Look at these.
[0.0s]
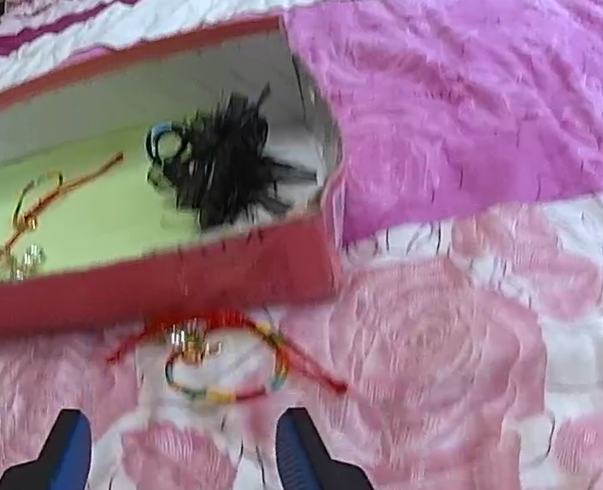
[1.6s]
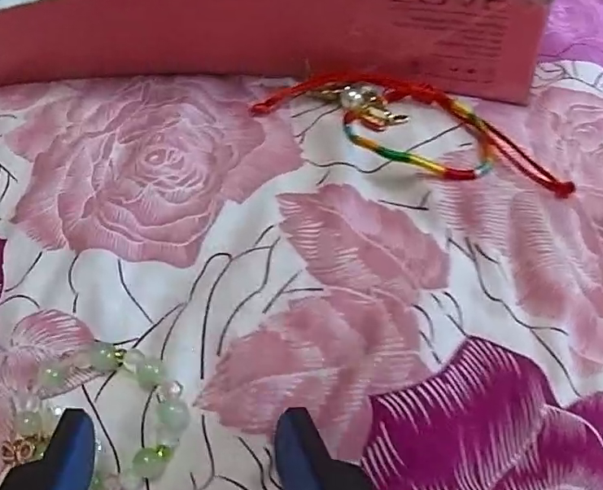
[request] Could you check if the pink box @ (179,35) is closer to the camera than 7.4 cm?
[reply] Nope
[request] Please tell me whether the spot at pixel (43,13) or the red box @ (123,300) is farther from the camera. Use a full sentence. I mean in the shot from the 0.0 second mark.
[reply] Looking at the spot at pixel (43,13) and the red box @ (123,300), the one further back is the spot at pixel (43,13).
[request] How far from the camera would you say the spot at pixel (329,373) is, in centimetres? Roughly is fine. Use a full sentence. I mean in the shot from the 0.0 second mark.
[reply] The camera sees the spot at pixel (329,373) at a depth of 20 cm.
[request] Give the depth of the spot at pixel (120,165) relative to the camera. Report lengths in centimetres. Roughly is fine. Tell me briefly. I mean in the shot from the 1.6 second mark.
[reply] The spot at pixel (120,165) sits 17 cm from the camera.
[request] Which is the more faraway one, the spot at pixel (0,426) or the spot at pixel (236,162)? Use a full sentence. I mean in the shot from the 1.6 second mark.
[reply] Checking the spot at pixel (0,426) against the spot at pixel (236,162), the farther from the camera turns out to be the spot at pixel (236,162).
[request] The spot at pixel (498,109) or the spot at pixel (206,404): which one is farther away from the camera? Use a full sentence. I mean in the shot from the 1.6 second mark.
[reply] Ranking the spot at pixel (498,109) and the spot at pixel (206,404) by depth, the farther comes out as the spot at pixel (498,109).
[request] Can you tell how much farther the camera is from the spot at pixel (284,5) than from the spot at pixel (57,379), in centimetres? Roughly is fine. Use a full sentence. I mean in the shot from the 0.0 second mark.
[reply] Relative to the spot at pixel (57,379), the spot at pixel (284,5) is further back by 36 cm.
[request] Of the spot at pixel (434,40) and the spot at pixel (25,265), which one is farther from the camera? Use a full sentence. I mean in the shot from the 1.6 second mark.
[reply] As for the spot at pixel (25,265) and the spot at pixel (434,40), the farther away is the spot at pixel (434,40).
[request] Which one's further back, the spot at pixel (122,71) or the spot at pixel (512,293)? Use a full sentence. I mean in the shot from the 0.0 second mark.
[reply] From the camera's viewpoint, the farther of the spot at pixel (122,71) and the spot at pixel (512,293) is the spot at pixel (122,71).
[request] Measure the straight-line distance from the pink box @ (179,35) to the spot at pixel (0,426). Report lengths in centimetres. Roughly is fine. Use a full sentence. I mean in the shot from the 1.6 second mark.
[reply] The 3D distance between the pink box @ (179,35) and the spot at pixel (0,426) comes to 15 cm.
